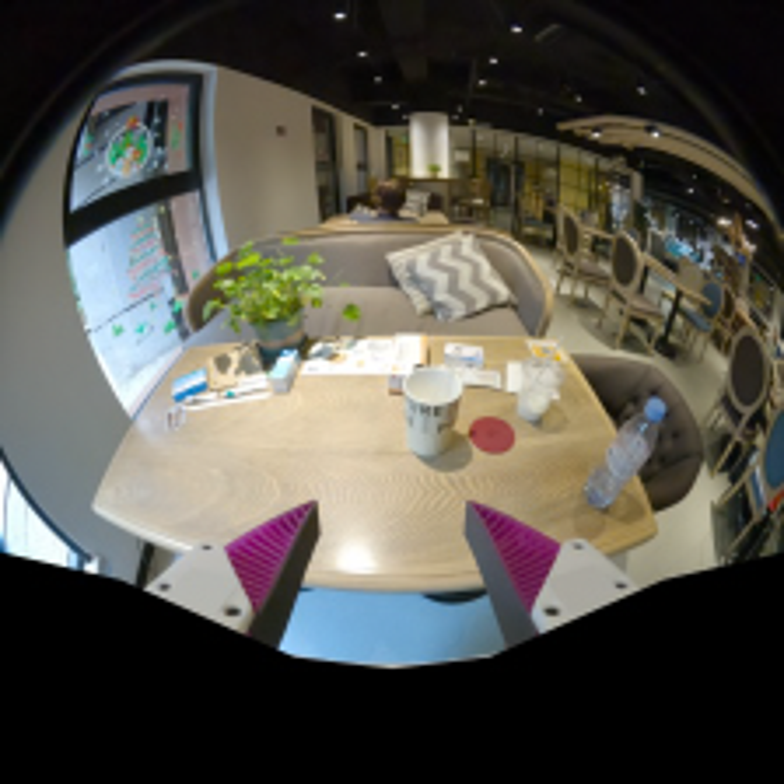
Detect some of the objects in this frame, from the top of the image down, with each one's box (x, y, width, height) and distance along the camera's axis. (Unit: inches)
1. zigzag patterned pillow: [399, 189, 31, 28]; 125.9 in
2. wooden dining chair: [556, 210, 53, 91]; 96.1 in
3. gray sofa: [186, 224, 367, 122]; 62.0 in
4. wooden dining chair: [598, 231, 67, 123]; 67.8 in
5. zigzag patterned pillow: [385, 231, 77, 84]; 57.7 in
6. zigzag patterned pillow: [410, 238, 104, 84]; 52.6 in
7. green potted plant: [203, 242, 157, 118]; 24.6 in
8. blue and white box: [444, 343, 39, 28]; 28.2 in
9. blue and white box: [270, 350, 31, 42]; 26.1 in
10. white paper cup: [402, 368, 60, 90]; 20.1 in
11. blue and white box: [172, 368, 38, 34]; 25.1 in
12. clear plastic water bottle: [584, 396, 84, 112]; 12.7 in
13. red round coaster: [469, 416, 45, 39]; 21.5 in

